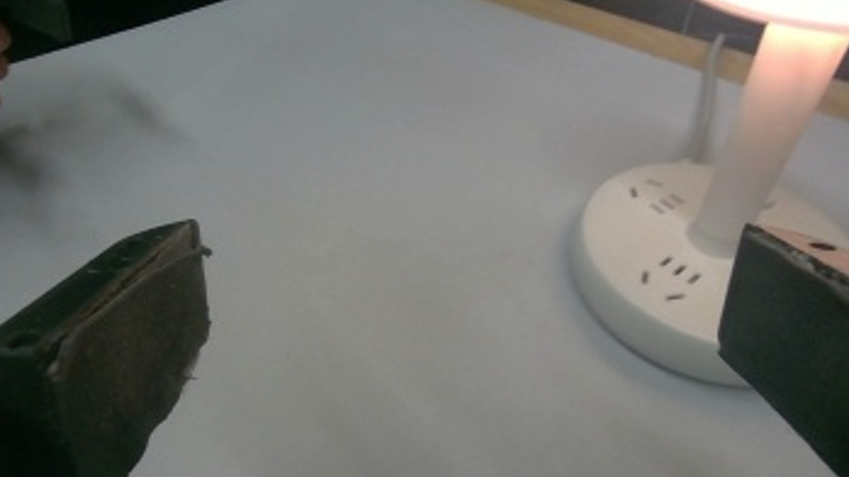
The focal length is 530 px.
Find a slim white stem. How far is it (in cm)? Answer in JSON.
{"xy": [796, 59], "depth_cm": 16.6}
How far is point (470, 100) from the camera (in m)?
0.386
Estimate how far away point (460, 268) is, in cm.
26.6
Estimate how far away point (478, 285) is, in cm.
25.8
